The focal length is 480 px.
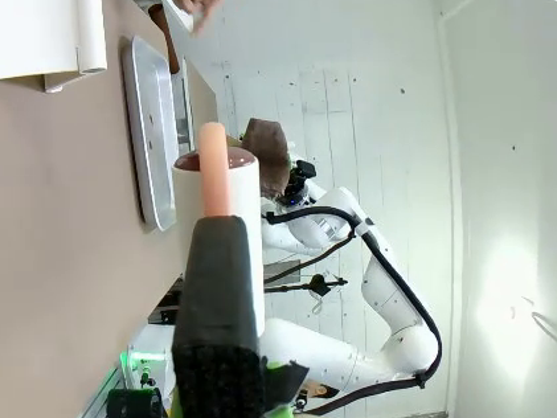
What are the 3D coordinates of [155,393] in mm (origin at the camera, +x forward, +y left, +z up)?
(961, 267, -400)

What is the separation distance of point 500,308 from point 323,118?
2244 mm

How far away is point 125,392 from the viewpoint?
0.922 metres

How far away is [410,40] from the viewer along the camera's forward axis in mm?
4249

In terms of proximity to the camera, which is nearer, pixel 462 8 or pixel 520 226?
pixel 520 226

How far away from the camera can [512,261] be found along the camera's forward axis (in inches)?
123.90

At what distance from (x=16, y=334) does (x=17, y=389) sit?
5.0 cm

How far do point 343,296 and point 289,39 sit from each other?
7.984ft

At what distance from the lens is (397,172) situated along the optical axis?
14.114 ft

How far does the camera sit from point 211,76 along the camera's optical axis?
4.336 meters

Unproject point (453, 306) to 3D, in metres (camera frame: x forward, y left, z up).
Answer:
(4.331, -1.696, -0.890)

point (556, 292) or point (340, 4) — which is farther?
point (340, 4)

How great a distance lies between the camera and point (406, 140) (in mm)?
4293

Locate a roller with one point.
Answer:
(232, 185)

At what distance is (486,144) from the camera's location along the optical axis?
3.541 meters

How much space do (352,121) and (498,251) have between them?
1746 mm

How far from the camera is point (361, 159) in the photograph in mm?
4318

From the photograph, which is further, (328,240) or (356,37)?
(356,37)
